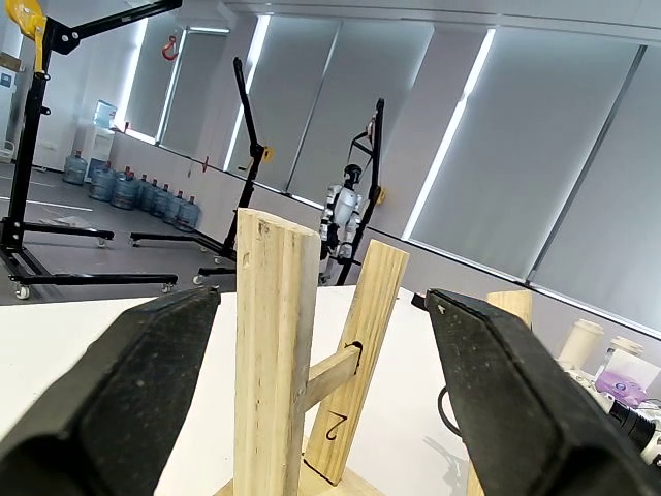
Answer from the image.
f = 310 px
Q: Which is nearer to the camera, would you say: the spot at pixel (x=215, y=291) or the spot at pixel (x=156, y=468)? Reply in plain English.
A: The spot at pixel (x=156, y=468) is closest.
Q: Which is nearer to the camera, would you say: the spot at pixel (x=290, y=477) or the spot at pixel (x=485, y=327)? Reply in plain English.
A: The spot at pixel (x=485, y=327) is closest.
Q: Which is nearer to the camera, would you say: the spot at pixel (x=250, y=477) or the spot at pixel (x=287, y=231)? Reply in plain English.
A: The spot at pixel (x=287, y=231) is closest.
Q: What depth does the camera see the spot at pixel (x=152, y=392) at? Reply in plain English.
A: It's 64 millimetres away.
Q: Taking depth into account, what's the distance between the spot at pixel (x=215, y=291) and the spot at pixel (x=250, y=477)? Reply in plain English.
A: Straight line: 129 millimetres.
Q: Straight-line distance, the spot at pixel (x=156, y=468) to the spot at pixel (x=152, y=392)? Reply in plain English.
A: Around 17 millimetres, point to point.
